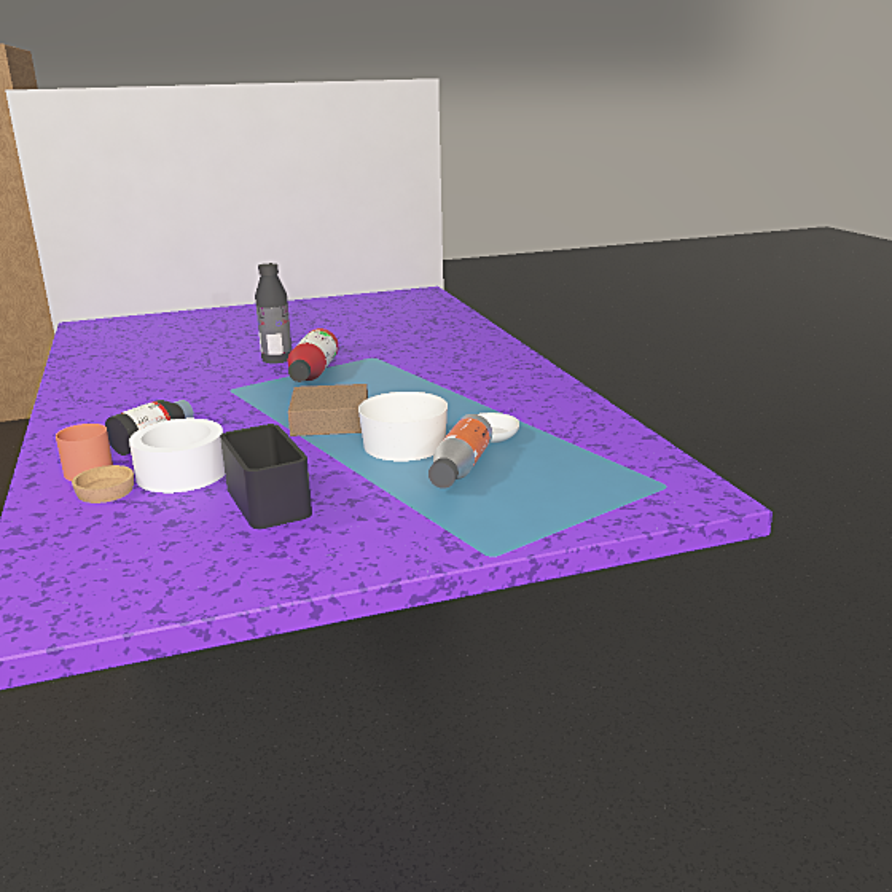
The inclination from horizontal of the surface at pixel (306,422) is 90°.
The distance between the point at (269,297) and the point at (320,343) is 0.117 meters.
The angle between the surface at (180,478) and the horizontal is 90°.
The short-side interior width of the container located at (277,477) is 0.055 meters.
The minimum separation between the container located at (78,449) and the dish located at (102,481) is 0.007 meters.
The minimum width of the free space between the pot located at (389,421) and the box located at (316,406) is 0.011 meters.
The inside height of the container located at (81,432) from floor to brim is 0.045 meters.
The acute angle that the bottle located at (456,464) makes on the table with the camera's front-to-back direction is 18°.
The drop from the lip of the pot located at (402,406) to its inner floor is 0.045 meters.
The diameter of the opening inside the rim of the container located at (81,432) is 0.052 meters.
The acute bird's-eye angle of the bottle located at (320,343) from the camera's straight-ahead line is 8°.
